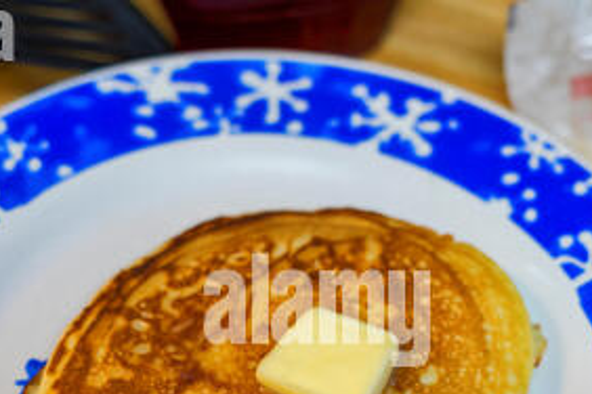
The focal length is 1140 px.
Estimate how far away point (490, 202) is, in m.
0.37
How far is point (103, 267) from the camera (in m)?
0.36
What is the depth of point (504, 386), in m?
0.32
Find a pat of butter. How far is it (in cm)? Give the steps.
Location: (330, 365)
Edge pixels: (259, 363), (391, 367)
Span in pixels = √((391 − 259)² + (367 − 363)²) = 132 px
True span ≈ 3.6 cm
Distance from the camera = focal length × true span / span in pixels = 1140 × 3.6 / 132 = 31.1 cm
